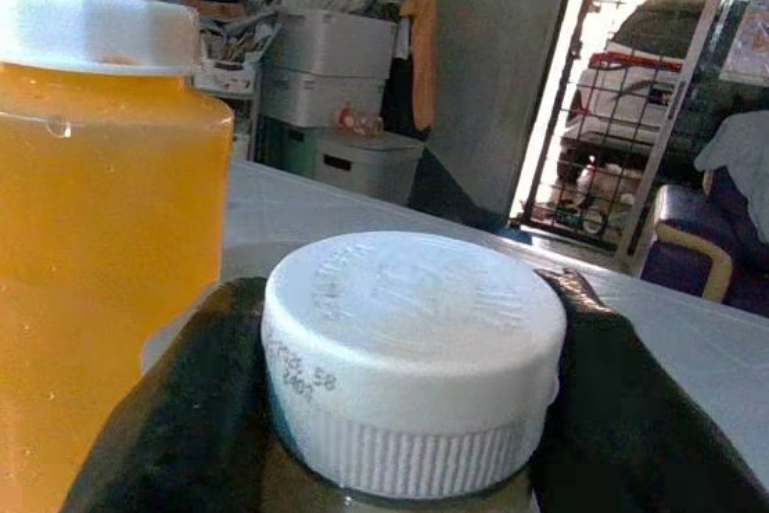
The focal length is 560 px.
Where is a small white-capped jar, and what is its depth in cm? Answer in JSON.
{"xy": [412, 347], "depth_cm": 5.9}
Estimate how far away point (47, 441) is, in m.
0.119
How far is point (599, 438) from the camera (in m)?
0.060
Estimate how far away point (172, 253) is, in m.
0.110
